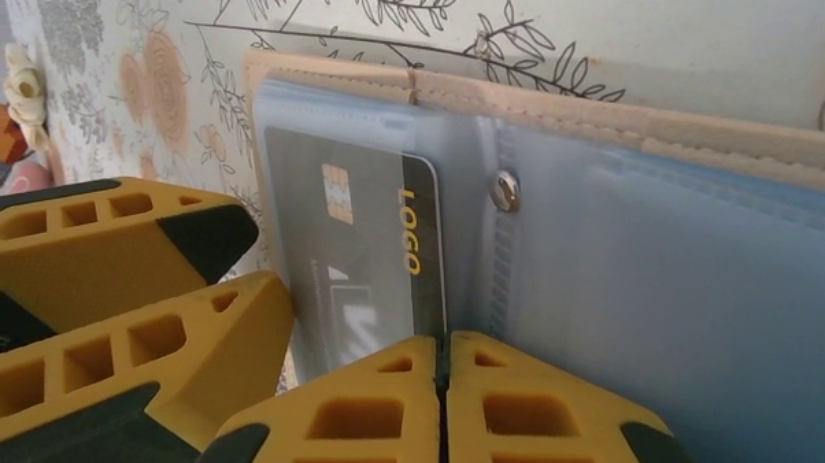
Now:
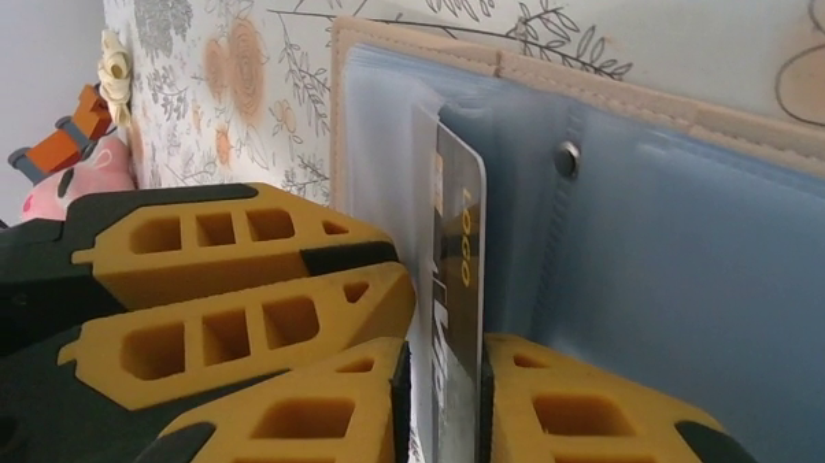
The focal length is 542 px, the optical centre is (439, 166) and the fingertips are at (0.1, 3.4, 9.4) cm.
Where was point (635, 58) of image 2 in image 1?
[628, 82]
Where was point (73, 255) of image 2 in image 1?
out of view
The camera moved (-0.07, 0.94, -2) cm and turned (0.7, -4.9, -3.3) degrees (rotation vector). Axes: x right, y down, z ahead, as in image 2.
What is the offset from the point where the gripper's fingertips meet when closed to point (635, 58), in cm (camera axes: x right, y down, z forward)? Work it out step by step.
Match in image 1: (628, 82)
Lens distortion: small
With the camera's turn undone = (628, 82) rotated by (-0.7, 4.9, 3.3) degrees = (686, 99)
Parallax in x = 686 - 635 = 51 px
Pixels from centre = 686 - 439 = 247 px
Depth = (focal length * move right - pixels from centre * move ahead) / parallax = (542 * (-0.07) - 247 * (-2)) / 51 = (-37.94 - (-494)) / 51 = 456.06 / 51 = 8.9 cm
Right of the camera = (x - centre x) * depth / focal length = (635 - 439) * 8.9 / 542 = 3.2 cm
Down from the camera = (y - centre y) * depth / focal length = (58 - 166) * 8.9 / 542 = -1.8 cm
Offset = (right, down, depth) - fingertips = (3.2, -1.8, 8.9) - (0.1, 3.4, 9.4) = (3.1, -5.2, -0.5) cm
Between the fingers? no
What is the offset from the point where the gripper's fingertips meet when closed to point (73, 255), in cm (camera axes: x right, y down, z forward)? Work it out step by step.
Match in image 1: out of view, so can't triangulate
Depth: about 10.7 cm
Right of the camera = (x - centre x) * depth / focal length = (73 - 439) * 10.7 / 542 = -7.2 cm
Down from the camera = (y - centre y) * depth / focal length = (255 - 166) * 10.7 / 542 = 1.8 cm
Offset = (right, down, depth) - fingertips = (-7.2, 1.8, 10.7) - (0.1, 3.4, 9.4) = (-7.3, -1.6, 1.3) cm
Between the fingers? no
